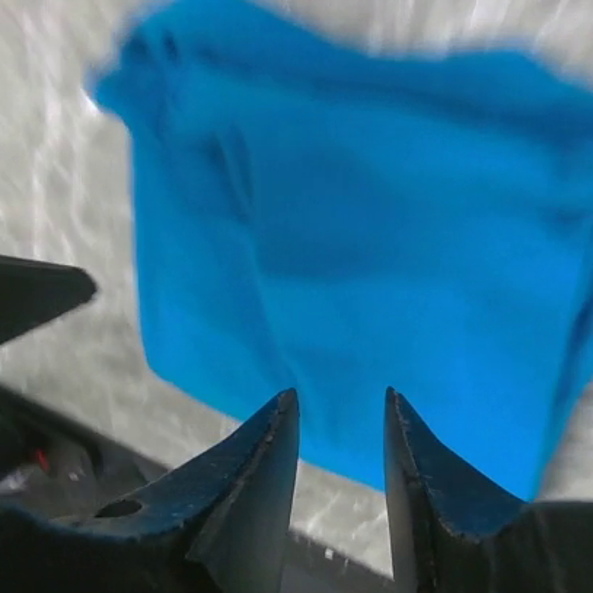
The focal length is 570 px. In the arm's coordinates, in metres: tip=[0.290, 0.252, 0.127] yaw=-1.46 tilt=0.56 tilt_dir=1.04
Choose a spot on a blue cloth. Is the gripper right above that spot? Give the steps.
Blue cloth: at (430, 226)
Where the gripper would land: (452, 272)
Gap right in the image ≈ -0.009 m
Gap up in the image ≈ 0.016 m
Image right, in the arm's axes = (cos(yaw), sin(yaw)) = (cos(-1.46), sin(-1.46)) = (0.111, -0.994)
Image up, in the arm's axes = (-sin(yaw), cos(yaw)) = (0.994, 0.111)
Move = gap right * image right + gap up * image up = -0.009 * (0.111, -0.994) + 0.016 * (0.994, 0.111) = (0.015, 0.011) m
Target = tip + move = (0.290, 0.252) + (0.015, 0.011) = (0.305, 0.263) m
Distance to move = sqrt(0.015^2 + 0.011^2) = 0.019 m
Lined up (within 0.02 m)? 0.019 < 0.02, so yes
